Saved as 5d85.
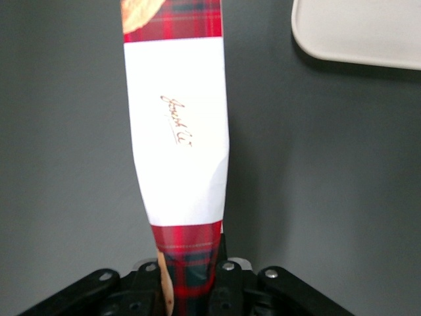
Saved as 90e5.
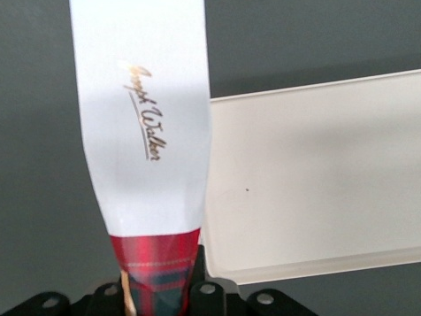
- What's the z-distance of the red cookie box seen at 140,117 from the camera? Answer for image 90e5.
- Approximately 4.0 inches
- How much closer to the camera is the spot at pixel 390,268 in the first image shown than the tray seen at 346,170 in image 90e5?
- 9.4 inches
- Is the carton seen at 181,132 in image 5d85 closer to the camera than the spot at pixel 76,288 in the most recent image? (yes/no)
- Yes
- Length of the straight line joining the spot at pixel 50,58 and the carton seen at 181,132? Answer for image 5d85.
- Approximately 8.9 inches
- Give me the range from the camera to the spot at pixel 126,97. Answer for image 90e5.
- Approximately 4.0 inches
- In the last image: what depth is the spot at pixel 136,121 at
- Approximately 4.0 inches
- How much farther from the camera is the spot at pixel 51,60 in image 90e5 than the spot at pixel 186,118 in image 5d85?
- 12.1 inches
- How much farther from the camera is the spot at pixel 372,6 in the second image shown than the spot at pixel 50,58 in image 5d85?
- 6.6 inches
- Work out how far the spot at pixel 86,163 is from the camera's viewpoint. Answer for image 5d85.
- Approximately 10.1 inches
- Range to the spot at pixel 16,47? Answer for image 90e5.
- Approximately 15.9 inches
